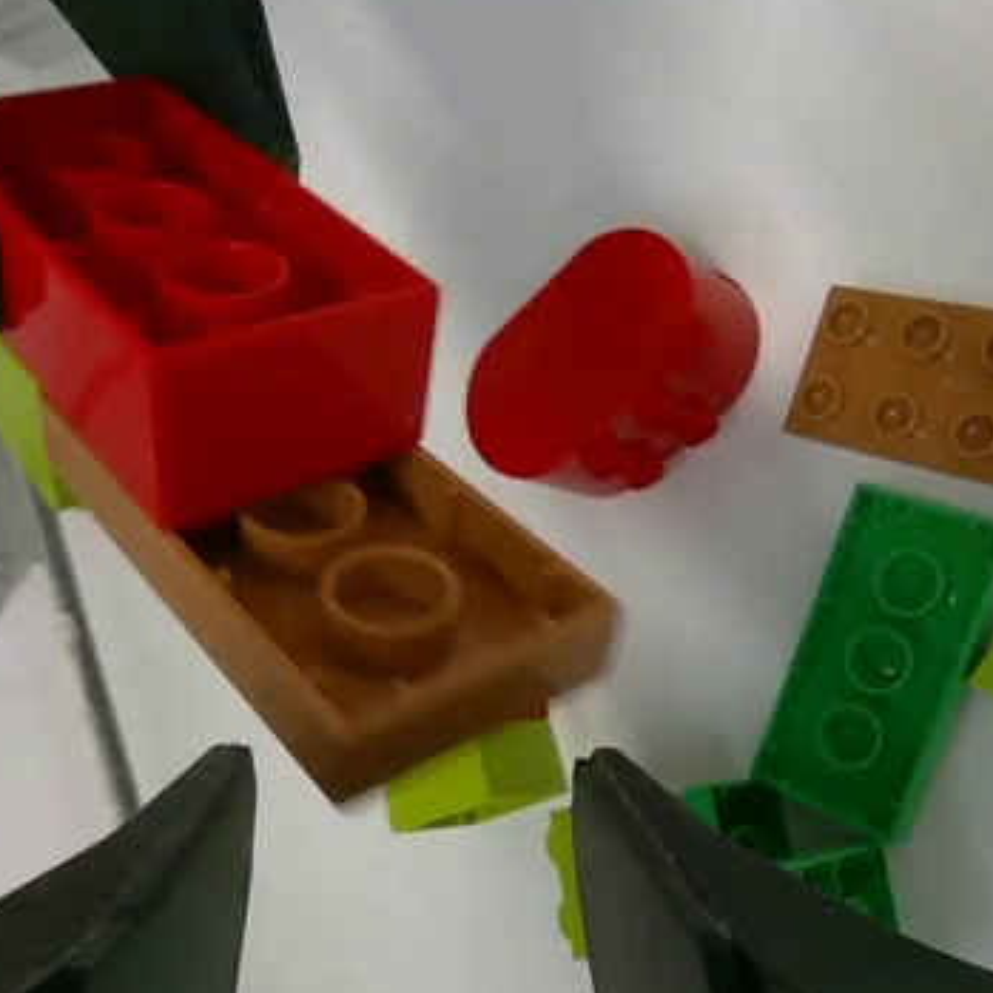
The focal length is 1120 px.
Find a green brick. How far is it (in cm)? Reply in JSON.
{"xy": [510, 769], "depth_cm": 26.1}
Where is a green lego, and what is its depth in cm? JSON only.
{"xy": [920, 570], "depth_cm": 21.4}
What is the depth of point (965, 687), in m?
0.212
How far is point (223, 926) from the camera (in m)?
0.125
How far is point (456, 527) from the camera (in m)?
0.114
